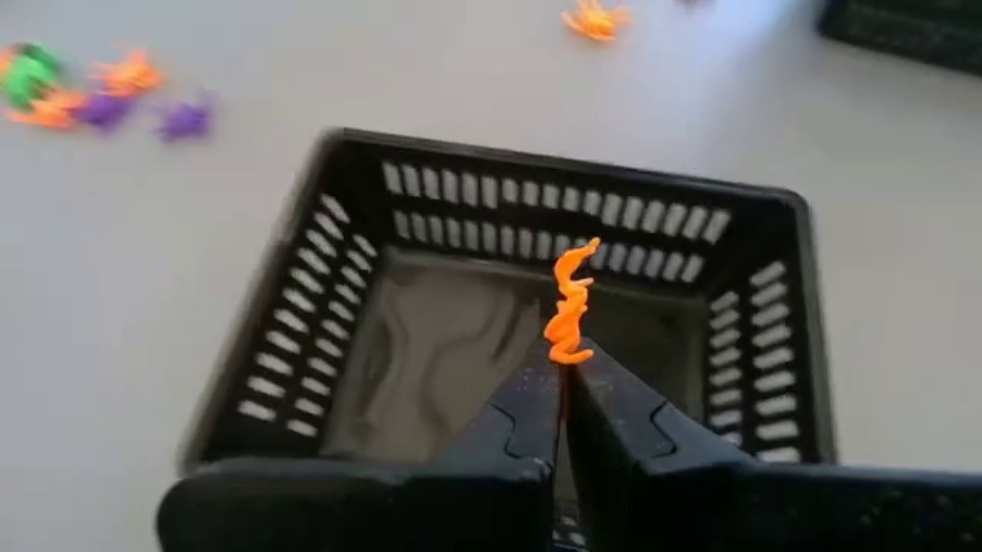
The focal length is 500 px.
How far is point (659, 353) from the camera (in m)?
0.18
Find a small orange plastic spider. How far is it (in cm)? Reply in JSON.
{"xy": [52, 108], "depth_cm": 23.7}
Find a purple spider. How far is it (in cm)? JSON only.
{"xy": [186, 117], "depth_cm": 23.6}
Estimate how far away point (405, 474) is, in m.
0.04
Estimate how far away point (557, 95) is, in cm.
24.2
